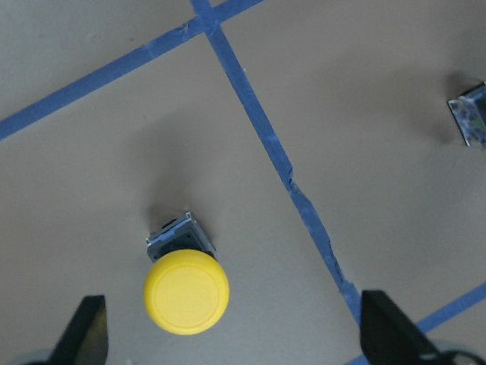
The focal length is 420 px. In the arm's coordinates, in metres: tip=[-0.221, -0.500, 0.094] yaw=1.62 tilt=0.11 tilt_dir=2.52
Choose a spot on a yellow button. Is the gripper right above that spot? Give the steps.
Yellow button: pixel (186, 287)
Spot straight below the gripper: (222, 281)
Offset right in the picture ≈ -0.016 m
Offset up in the picture ≈ -0.002 m
Picture right, in the arm's axes = (cos(yaw), sin(yaw)) = (cos(1.62), sin(1.62)) = (-0.049, 0.999)
Picture up, in the arm's axes = (-sin(yaw), cos(yaw)) = (-0.999, -0.049)
Move = offset right × picture right + offset up × picture up = -0.016 × (-0.049, 0.999) + (-0.002) × (-0.999, -0.049) = (0.003, -0.016) m
New position = tip + move = (-0.221, -0.500) + (0.003, -0.016) = (-0.218, -0.516) m
Length of the move = √(0.003² + (-0.016)²) = 0.016 m
Lined up (within 0.02 m)? 0.016 < 0.02, so yes
